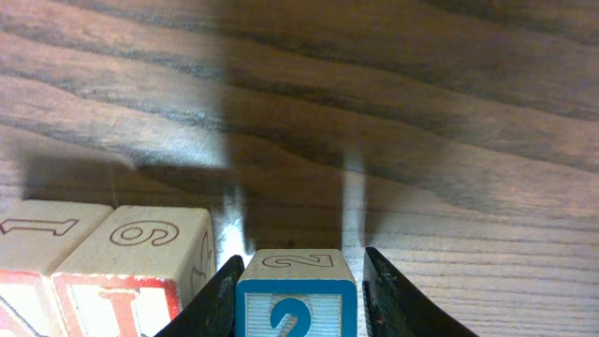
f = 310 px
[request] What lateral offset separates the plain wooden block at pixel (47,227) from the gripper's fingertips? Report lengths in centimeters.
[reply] 6.9 cm left
